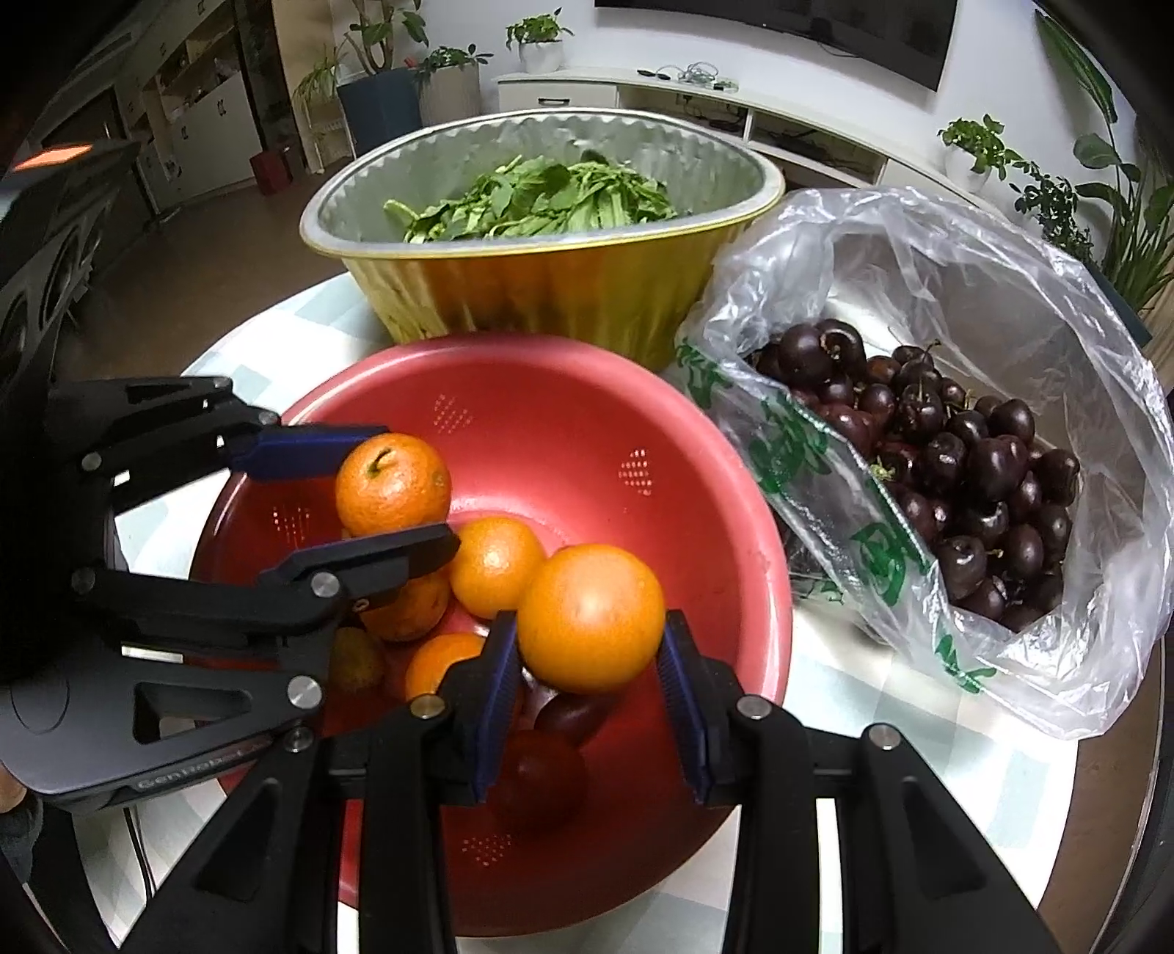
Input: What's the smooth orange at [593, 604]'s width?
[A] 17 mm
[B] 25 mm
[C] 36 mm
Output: C
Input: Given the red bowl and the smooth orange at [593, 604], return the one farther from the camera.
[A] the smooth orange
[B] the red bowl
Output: B
